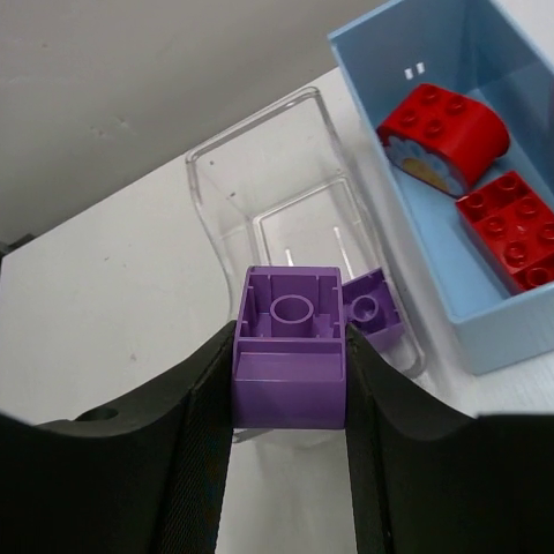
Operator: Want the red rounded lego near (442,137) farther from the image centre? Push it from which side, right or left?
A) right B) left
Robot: B
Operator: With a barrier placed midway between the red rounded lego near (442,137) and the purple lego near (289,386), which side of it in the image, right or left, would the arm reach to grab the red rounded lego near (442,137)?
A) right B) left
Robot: A
